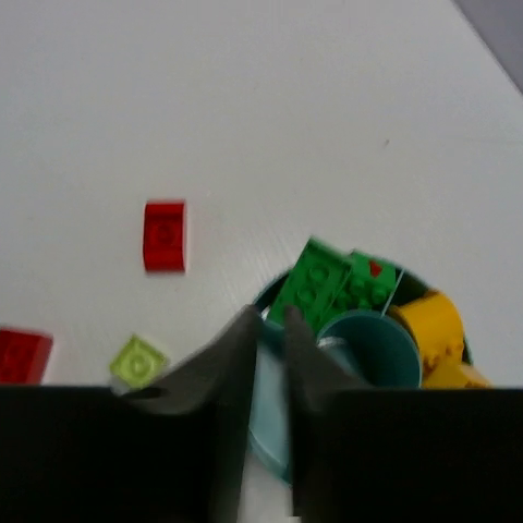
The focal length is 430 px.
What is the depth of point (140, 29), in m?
0.431
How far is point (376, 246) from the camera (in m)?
0.380
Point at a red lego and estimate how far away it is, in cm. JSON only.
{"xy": [19, 356], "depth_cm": 30.6}
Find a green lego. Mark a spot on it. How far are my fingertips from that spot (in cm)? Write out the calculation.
Where the fingertips would meet: at (270, 315), depth ~ 14.9 cm
Green lego: at (137, 364), depth ~ 31.3 cm
Ahead = object depth - fingertip depth = 31.3 - 14.9 = 16.4 cm
Right of the fingertips ~ -10.5 cm
Down from the fingertips ~ 5.4 cm
Straight-line distance = sqrt(ahead**2 + right**2 + down**2) = sqrt(16.4**2 + (-10.5)**2 + 5.4**2) = 20.2 cm
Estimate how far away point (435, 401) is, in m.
0.033
